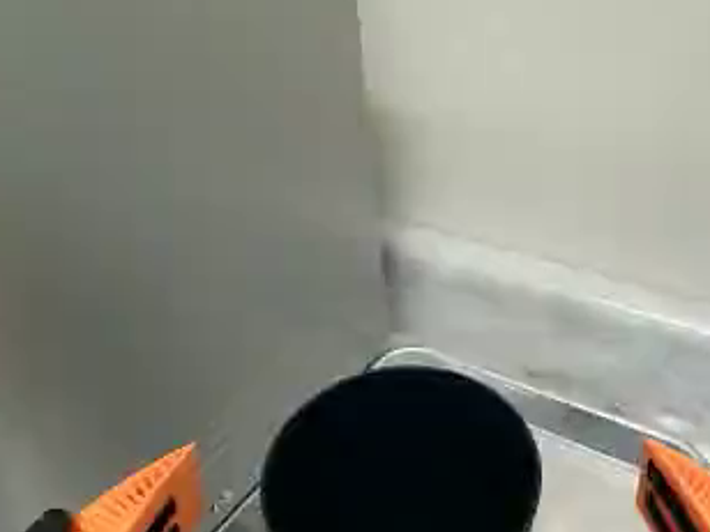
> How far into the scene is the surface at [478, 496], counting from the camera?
~203 millimetres
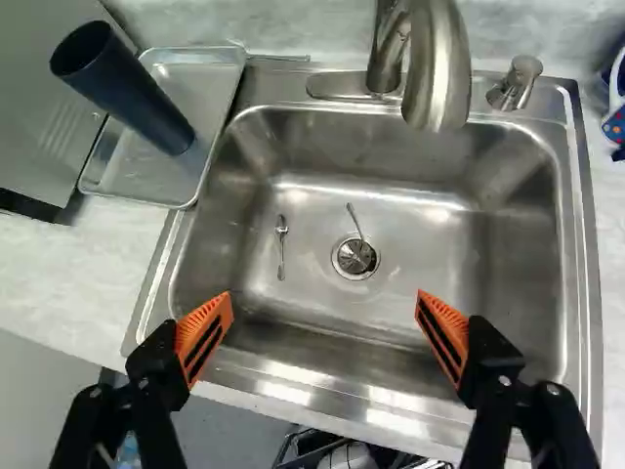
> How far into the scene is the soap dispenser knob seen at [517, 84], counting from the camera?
~324 millimetres
